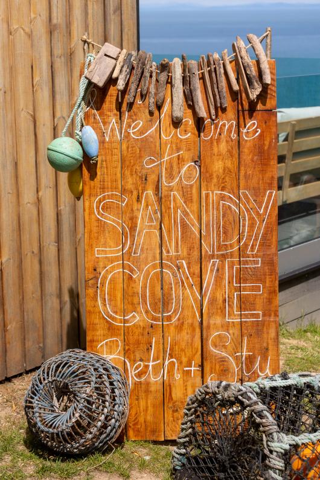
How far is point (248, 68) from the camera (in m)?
3.273
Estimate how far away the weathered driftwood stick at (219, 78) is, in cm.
330.1
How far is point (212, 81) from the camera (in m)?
3.320
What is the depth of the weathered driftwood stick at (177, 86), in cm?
331.4
